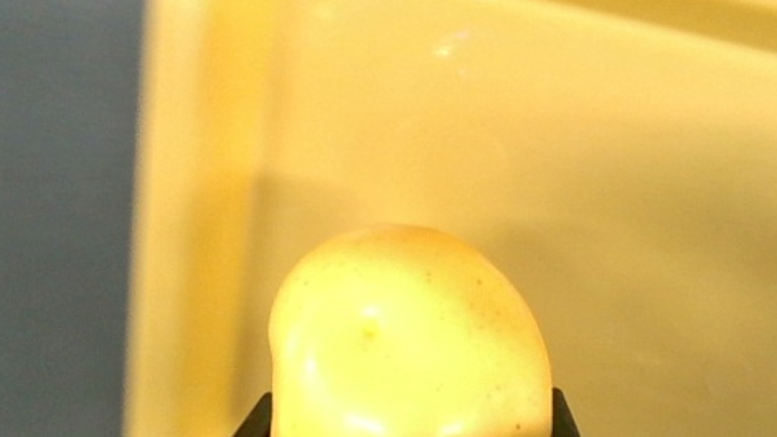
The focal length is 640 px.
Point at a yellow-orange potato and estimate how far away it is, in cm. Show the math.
Position in the image: (408, 381)
Opposite edges: (271, 406), (550, 420)
Size in the image = √((550 − 271)² + (420 − 406)²) = 279 px
Physical size ≈ 5.6 cm
Depth = focal length × physical size ÷ size in the image = 640 × 5.6 ÷ 279 = 12.8 cm
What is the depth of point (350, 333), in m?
0.124
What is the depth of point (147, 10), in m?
0.194
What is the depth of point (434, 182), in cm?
20.3
